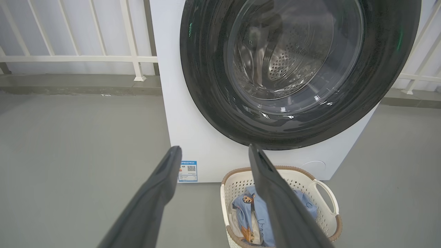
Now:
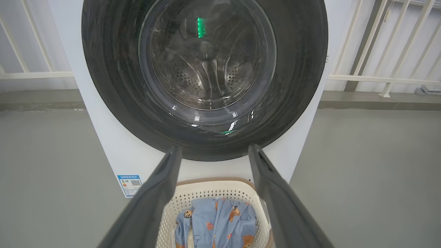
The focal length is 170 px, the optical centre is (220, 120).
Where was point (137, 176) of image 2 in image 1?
[195, 162]
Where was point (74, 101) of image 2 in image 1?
[102, 86]
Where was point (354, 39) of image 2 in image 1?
hidden
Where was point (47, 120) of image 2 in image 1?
[76, 104]
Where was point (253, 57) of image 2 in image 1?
[331, 49]
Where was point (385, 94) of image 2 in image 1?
[408, 91]
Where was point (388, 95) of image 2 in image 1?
[411, 92]
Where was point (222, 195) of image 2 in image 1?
hidden
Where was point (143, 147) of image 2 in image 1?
[207, 134]
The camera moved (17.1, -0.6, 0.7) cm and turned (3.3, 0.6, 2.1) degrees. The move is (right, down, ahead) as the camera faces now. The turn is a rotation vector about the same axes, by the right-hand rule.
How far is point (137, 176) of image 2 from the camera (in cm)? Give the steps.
Match in image 1: (195, 162)
Lens distortion: small
With the camera's turn undone = (195, 162) rotated by (-3.3, -0.6, -2.1) degrees = (195, 174)
Disparity in x = 195 - 137 = 58 px
Pixels from centre = 195 - 220 = -25 px
Depth = (focal length * move right - pixels from centre * move ahead) / disparity = (170 * 17.1 - (-25) * 0.7) / 58 = (2907 - (-17.5)) / 58 = 2924.5 / 58 = 50.4 cm
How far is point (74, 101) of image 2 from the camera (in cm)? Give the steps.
Match in image 1: (102, 86)
Lens distortion: too large to triangulate
Depth ~ 108.8 cm
